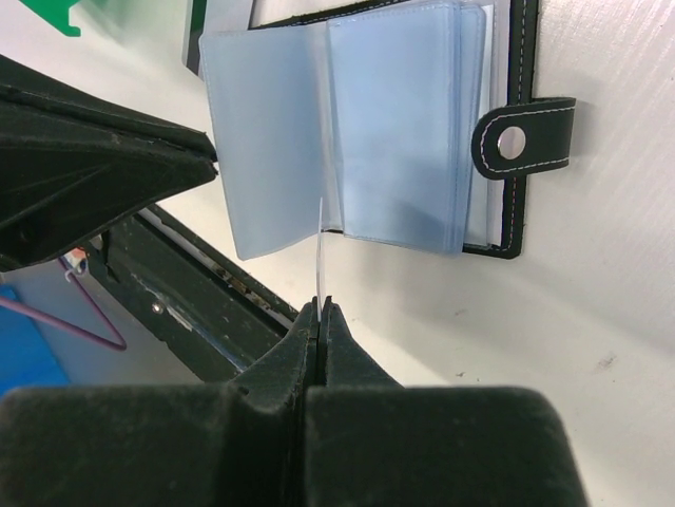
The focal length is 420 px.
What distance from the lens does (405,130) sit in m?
0.169

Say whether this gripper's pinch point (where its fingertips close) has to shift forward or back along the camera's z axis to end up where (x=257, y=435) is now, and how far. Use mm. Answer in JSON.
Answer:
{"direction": "back", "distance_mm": 103}

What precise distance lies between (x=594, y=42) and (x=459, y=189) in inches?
2.53

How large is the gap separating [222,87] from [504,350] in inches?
6.56

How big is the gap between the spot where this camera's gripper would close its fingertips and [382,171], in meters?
0.070

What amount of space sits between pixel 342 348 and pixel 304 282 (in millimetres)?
162

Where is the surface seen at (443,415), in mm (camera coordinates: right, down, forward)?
(8, 13, 32)

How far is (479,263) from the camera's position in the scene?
183 mm

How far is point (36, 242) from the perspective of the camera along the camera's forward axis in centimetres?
15.4

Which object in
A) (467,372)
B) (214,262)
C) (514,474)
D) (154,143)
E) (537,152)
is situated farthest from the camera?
(214,262)

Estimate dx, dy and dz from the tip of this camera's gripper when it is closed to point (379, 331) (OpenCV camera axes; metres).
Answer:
(0.028, 0.023, 0.087)

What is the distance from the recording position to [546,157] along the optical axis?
0.130 metres

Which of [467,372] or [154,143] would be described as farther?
[467,372]

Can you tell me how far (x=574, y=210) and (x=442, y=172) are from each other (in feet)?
0.167

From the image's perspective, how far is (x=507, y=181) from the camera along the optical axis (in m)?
0.157

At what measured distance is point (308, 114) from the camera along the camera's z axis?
0.626ft

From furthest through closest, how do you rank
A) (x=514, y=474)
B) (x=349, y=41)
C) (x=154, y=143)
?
1. (x=349, y=41)
2. (x=154, y=143)
3. (x=514, y=474)

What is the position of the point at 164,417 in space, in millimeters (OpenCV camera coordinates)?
(-14, 13, 32)

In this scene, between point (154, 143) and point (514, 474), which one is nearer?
point (514, 474)

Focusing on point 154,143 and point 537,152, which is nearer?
point 537,152

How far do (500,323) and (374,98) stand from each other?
4.47 inches

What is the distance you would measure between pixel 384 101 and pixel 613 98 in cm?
8.1

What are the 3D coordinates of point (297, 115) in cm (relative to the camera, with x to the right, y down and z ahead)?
(-1.9, -6.3, 18.7)

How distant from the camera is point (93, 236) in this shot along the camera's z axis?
6.39 inches

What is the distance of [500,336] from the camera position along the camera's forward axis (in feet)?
0.624

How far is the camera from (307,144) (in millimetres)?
194

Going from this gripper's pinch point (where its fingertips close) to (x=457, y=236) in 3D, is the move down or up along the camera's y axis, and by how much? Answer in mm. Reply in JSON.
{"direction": "up", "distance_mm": 28}
